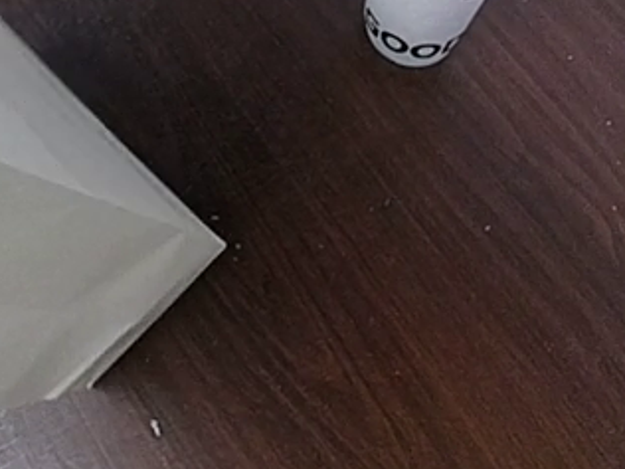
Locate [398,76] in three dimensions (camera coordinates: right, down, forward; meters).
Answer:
(0.057, -0.101, 0.424)

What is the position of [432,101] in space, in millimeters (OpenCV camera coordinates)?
(77, -83, 420)

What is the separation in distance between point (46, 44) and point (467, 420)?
0.357m

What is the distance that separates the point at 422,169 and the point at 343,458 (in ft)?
0.577

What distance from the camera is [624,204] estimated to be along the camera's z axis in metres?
0.409

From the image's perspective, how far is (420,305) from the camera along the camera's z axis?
382 millimetres

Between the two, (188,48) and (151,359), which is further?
(188,48)

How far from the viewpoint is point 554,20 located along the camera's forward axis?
1.466 ft

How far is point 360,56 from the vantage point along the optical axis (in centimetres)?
42.6

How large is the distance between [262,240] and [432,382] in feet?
0.416

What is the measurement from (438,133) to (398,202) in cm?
5.4

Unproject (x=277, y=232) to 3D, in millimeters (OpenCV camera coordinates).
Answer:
(-20, -1, 389)

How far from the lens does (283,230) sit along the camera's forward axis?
39.0 cm

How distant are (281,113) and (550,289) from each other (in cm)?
19.7

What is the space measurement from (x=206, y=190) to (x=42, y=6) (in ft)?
0.605

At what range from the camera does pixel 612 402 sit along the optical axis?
37.2cm

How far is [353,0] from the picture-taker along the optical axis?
0.440 meters

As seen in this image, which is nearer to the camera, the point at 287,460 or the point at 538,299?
the point at 287,460

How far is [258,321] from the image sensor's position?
373mm

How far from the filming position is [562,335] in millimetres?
382

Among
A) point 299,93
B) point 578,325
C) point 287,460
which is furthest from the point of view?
point 299,93

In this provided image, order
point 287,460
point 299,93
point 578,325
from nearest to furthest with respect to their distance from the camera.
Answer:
point 287,460 → point 578,325 → point 299,93

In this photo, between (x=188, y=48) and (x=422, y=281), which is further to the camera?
(x=188, y=48)
